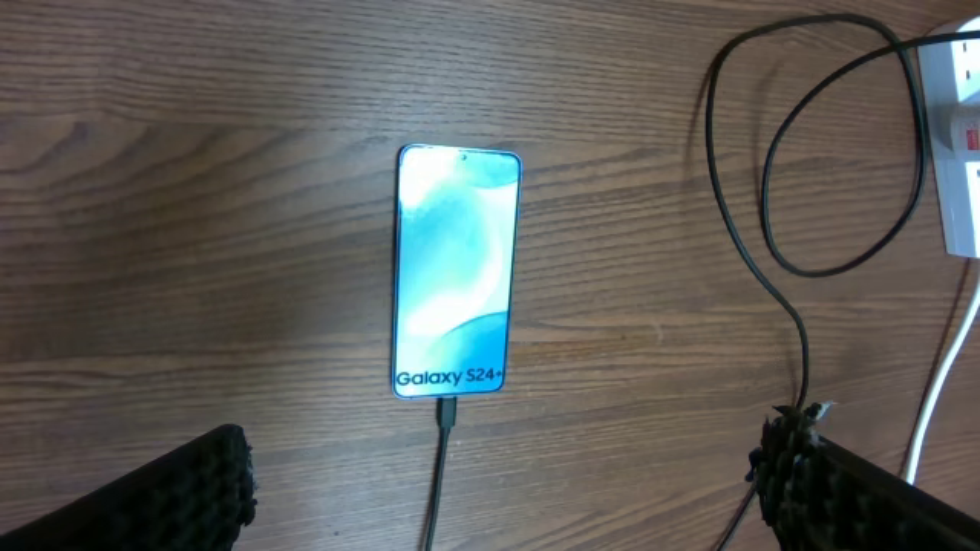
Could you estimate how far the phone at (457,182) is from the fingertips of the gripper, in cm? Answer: approx 22.4 cm
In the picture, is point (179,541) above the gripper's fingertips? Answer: no
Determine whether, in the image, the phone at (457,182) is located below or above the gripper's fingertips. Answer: above
